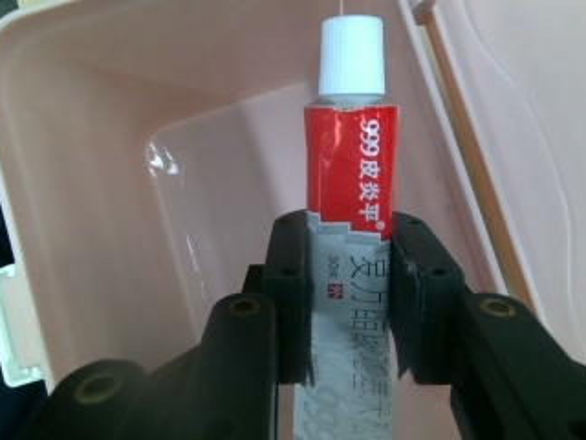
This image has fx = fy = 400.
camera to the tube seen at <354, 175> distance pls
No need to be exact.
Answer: about 85 millimeters
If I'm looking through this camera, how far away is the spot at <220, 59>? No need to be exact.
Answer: about 217 millimeters
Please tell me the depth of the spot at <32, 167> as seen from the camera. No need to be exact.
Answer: about 159 millimeters
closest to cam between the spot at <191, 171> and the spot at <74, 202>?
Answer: the spot at <74, 202>
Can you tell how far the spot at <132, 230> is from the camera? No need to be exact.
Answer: about 231 millimeters
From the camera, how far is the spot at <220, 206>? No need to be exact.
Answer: about 268 millimeters
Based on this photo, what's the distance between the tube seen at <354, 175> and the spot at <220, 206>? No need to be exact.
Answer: about 193 millimeters
